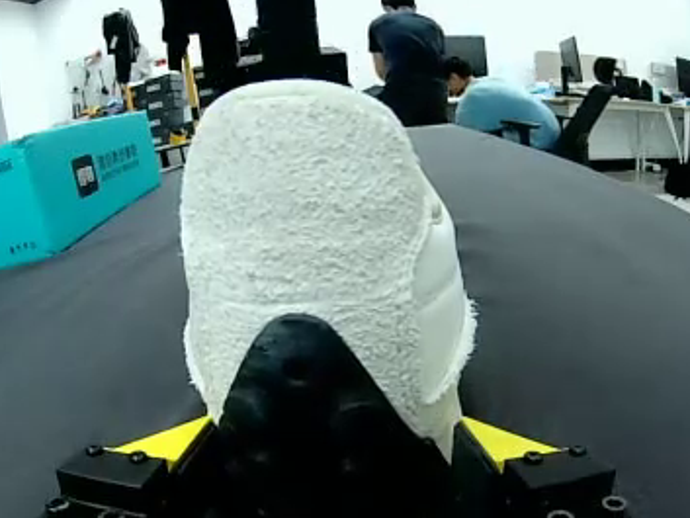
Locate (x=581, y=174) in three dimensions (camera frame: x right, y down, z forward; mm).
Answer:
(289, -104, 438)

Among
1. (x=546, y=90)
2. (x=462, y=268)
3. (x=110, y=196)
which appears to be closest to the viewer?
(x=462, y=268)

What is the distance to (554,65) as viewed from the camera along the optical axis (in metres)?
2.950

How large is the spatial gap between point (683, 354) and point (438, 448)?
0.480 ft

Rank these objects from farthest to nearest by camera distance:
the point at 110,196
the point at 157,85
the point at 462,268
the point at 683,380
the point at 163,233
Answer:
the point at 157,85 → the point at 110,196 → the point at 163,233 → the point at 462,268 → the point at 683,380

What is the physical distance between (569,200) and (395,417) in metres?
0.357

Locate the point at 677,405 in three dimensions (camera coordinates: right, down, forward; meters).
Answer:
(0.134, 0.058, 0.118)

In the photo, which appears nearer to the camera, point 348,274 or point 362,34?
point 348,274

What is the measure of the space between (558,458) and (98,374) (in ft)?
0.714

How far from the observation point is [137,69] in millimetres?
2578

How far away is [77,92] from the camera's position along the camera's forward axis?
9.576 feet

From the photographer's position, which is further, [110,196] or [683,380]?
[110,196]

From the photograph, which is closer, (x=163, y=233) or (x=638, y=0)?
(x=163, y=233)

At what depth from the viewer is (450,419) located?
0.307 feet

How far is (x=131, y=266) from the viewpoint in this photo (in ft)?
1.113

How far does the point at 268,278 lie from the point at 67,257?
17.69 inches

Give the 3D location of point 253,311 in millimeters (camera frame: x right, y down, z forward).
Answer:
(-18, 10, 79)

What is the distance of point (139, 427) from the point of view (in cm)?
15.3

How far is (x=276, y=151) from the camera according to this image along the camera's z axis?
0.074 meters

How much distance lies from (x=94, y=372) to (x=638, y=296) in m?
0.311

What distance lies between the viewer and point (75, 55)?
9.204ft

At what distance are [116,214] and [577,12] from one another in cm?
390.3

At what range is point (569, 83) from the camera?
2778 millimetres
